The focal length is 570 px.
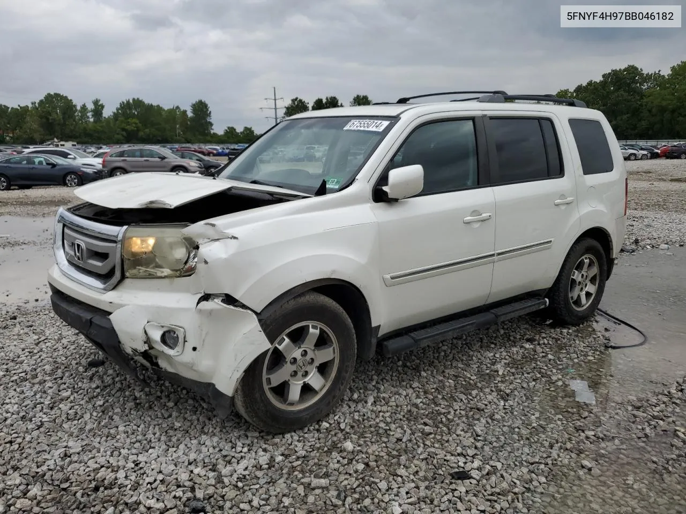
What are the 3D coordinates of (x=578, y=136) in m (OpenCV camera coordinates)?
(2.09, -1.07, 5.03)

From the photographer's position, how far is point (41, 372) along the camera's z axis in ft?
13.6

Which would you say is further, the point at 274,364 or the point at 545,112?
the point at 545,112

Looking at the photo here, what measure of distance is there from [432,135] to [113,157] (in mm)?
22014

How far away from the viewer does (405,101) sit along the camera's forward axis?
5090 millimetres

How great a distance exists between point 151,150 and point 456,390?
22.4 m

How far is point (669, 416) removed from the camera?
3629 millimetres

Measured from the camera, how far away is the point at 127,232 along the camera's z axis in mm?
3131

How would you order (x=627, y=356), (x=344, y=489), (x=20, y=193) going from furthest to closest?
(x=20, y=193), (x=627, y=356), (x=344, y=489)

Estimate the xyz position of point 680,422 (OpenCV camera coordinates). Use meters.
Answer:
(2.12, 1.04, 3.57)

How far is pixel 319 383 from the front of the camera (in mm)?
3430

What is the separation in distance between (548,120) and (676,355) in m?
2.22

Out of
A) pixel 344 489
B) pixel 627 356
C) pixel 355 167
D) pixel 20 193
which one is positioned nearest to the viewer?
pixel 344 489

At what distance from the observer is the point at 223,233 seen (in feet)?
9.57

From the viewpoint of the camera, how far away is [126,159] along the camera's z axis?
23.2 m

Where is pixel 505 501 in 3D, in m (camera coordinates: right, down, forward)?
(0.80, 1.21, 2.79)

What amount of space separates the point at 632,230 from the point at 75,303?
10143mm

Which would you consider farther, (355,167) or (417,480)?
(355,167)

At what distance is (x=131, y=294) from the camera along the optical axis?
3.10m

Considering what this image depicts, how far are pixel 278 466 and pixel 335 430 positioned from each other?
19.2 inches

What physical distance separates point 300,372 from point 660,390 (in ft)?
8.57

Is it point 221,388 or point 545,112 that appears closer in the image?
point 221,388

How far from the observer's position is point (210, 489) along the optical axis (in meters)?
2.85
